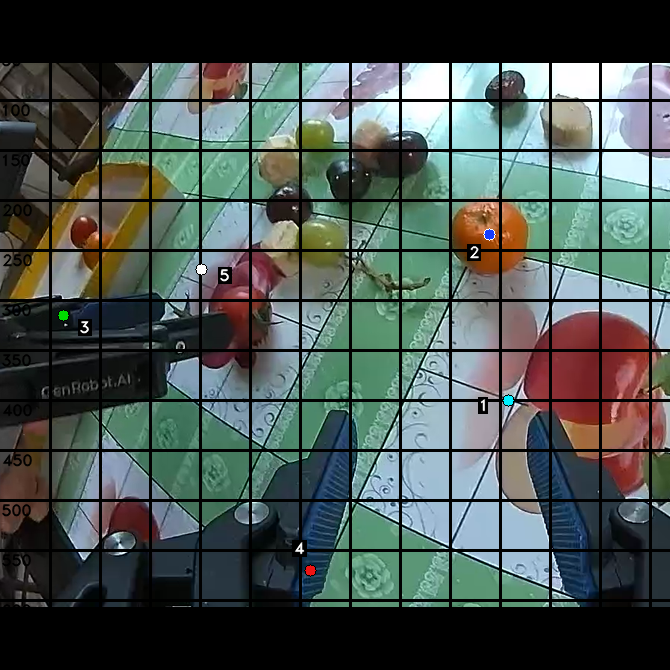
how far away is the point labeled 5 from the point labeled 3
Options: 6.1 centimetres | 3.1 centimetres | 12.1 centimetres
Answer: 12.1 centimetres
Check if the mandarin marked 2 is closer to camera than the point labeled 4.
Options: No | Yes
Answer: No
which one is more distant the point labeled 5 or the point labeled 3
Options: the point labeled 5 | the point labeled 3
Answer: the point labeled 5
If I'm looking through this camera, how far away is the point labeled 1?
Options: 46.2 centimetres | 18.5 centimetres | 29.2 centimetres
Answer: 18.5 centimetres
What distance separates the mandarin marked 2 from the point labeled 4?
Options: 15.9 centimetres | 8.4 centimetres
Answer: 15.9 centimetres
